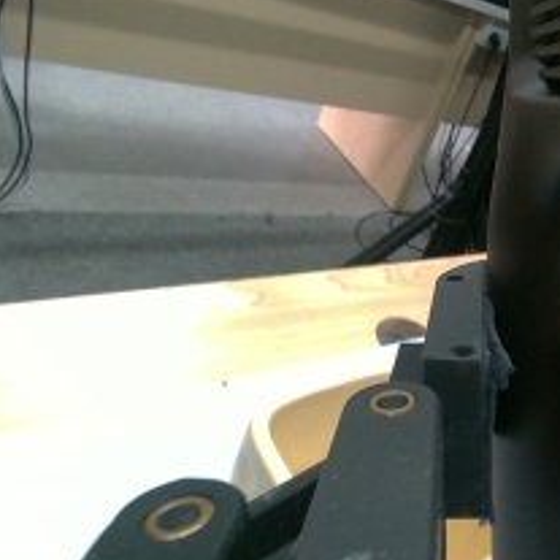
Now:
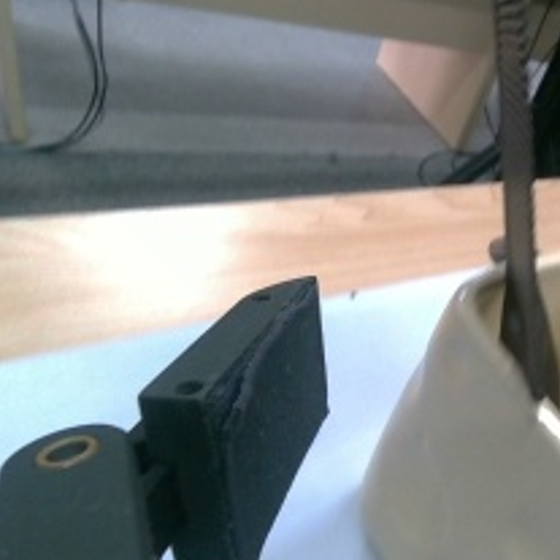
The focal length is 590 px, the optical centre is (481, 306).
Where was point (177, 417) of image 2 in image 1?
on the gripper
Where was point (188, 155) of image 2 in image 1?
[117, 216]
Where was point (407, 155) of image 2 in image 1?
[344, 215]
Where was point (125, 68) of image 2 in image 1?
[56, 128]
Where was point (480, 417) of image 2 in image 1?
hidden
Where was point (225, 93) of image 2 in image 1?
[161, 153]
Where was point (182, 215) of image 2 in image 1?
[64, 306]
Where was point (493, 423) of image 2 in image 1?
hidden
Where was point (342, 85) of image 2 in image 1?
[281, 146]
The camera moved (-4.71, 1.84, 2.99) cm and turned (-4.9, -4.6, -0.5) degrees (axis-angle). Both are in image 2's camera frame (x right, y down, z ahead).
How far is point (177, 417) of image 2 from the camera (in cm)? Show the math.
Match in image 1: it moves with the camera, so can't triangulate
Depth by eye ≈ 6.6 cm
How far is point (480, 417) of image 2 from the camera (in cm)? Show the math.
Match in image 1: hidden, so can't triangulate
Depth by eye ≈ 14.7 cm
